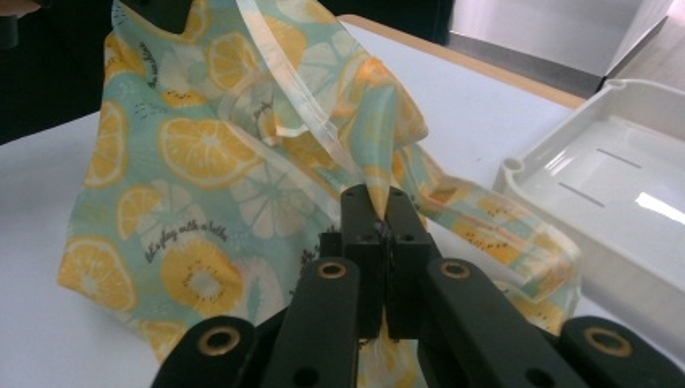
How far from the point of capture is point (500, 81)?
15.82 inches

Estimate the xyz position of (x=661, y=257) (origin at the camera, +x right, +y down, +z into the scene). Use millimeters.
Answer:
(214, 43, 234)

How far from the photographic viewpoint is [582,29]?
1432mm

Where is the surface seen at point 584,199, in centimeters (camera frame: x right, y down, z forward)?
(18.8, 0.5, 27.1)

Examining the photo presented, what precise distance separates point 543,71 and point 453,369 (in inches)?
72.98

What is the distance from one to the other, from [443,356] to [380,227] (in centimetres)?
3.2

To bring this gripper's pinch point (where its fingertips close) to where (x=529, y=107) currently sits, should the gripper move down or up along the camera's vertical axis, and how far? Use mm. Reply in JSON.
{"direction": "up", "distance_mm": 96}

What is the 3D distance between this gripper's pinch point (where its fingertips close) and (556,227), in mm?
168

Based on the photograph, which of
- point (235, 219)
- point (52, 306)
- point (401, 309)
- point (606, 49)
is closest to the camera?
point (401, 309)

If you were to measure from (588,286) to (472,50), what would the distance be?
1797 mm

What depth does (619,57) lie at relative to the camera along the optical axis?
4.890 ft

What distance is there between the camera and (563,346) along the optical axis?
5.6 cm

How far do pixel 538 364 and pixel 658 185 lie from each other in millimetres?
322

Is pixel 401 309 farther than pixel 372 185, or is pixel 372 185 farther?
pixel 372 185

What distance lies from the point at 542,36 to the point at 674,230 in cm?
161.1

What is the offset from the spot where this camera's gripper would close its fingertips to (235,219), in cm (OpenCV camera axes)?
(-6.5, 0.7, 7.2)

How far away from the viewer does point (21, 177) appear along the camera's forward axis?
0.347 metres

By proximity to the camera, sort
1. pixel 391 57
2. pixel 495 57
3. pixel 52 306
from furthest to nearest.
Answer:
pixel 495 57, pixel 391 57, pixel 52 306

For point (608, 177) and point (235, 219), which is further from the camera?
point (608, 177)

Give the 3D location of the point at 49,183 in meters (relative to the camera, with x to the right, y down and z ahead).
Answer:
(-0.283, -0.010, 0.337)

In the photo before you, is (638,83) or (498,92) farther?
(498,92)

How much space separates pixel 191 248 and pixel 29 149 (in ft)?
1.060

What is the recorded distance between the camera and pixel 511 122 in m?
0.349

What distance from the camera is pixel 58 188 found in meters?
0.331

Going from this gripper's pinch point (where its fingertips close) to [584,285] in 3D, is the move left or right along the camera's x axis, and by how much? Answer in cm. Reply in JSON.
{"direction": "right", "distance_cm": 14.8}

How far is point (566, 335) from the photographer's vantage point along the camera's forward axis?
0.056 m

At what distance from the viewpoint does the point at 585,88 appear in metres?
1.477
